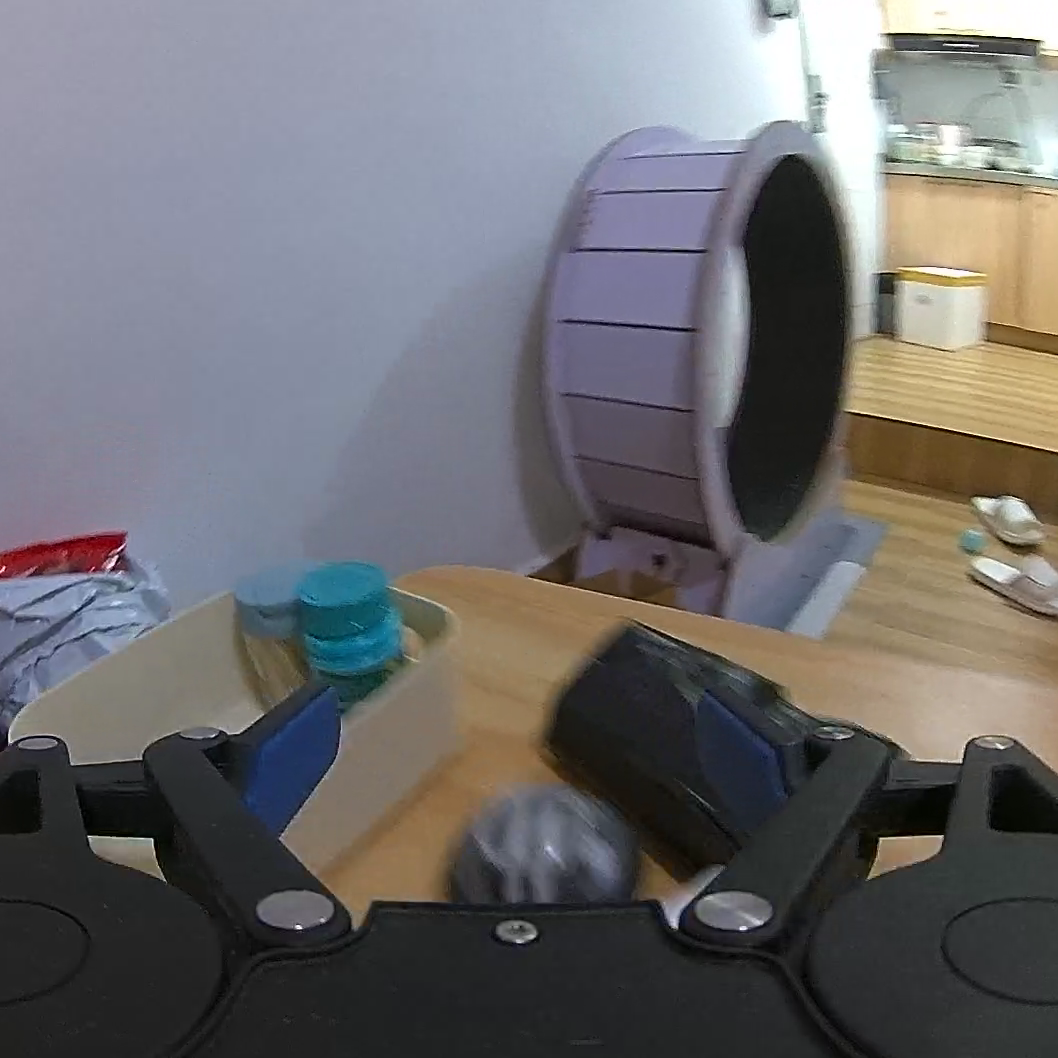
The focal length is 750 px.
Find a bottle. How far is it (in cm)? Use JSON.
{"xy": [348, 610], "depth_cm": 31.8}
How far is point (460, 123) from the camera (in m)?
1.041
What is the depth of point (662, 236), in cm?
100.9
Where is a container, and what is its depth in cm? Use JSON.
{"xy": [171, 682], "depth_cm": 35.4}
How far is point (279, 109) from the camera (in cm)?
81.7
